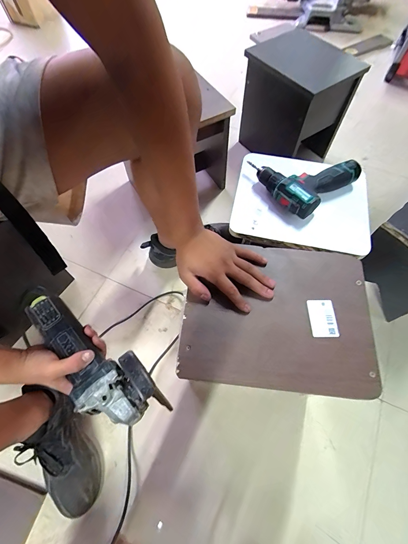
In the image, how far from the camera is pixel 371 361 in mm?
411

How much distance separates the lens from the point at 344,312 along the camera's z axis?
0.440m

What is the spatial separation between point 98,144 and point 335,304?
0.481 meters

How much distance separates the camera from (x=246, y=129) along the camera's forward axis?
103.1cm

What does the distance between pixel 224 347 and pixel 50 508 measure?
1.789 feet

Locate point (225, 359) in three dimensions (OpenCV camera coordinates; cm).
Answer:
(3.3, 13.6, 42.4)

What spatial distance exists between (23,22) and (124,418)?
2122 mm

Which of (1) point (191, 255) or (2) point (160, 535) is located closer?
(1) point (191, 255)

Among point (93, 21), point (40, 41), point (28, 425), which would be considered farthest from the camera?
point (40, 41)

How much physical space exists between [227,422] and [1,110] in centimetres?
71.0

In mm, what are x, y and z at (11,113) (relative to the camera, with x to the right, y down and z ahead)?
(-263, -216, 374)

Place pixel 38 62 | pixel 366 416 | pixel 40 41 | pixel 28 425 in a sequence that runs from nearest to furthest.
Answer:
pixel 38 62
pixel 28 425
pixel 366 416
pixel 40 41

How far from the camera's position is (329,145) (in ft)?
3.326

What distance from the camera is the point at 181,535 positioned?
1.820 ft

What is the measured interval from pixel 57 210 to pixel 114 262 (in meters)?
0.342

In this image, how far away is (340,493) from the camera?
0.596 metres

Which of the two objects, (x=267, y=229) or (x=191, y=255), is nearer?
(x=191, y=255)

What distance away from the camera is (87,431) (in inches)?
24.66

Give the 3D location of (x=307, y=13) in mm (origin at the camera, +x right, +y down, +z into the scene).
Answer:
(504, -1257, 1331)

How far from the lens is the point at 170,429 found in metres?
0.629

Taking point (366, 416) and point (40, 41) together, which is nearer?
point (366, 416)

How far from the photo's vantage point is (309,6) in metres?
1.325

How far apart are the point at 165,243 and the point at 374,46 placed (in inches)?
65.95
